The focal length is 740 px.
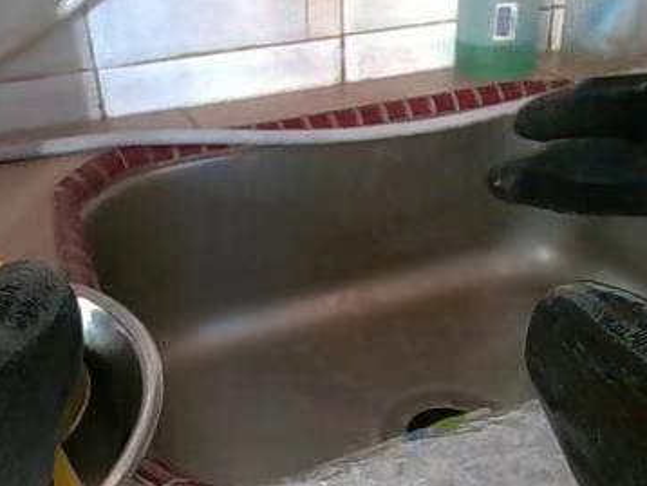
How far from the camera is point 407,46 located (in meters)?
0.601

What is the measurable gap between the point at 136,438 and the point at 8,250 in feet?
0.653

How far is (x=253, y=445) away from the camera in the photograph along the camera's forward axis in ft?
1.482

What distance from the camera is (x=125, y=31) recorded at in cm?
50.7

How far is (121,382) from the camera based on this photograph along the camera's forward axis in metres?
0.214

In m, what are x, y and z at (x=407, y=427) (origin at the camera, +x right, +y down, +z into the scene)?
(0.054, 0.119, 0.468)

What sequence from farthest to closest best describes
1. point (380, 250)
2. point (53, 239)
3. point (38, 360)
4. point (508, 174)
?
point (380, 250), point (53, 239), point (508, 174), point (38, 360)

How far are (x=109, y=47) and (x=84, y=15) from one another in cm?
2.7

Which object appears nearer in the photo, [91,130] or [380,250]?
[91,130]

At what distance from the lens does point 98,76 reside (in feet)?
1.679

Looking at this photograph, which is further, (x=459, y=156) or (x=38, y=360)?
(x=459, y=156)

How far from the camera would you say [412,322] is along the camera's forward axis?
55.4 centimetres

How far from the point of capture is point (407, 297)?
0.566 m

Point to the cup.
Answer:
(609, 9)

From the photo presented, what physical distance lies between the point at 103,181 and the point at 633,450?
0.401m

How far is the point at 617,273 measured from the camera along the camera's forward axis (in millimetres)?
562

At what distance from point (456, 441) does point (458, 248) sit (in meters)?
0.408

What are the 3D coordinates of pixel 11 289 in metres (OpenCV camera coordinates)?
(-0.038, 0.006, 0.086)
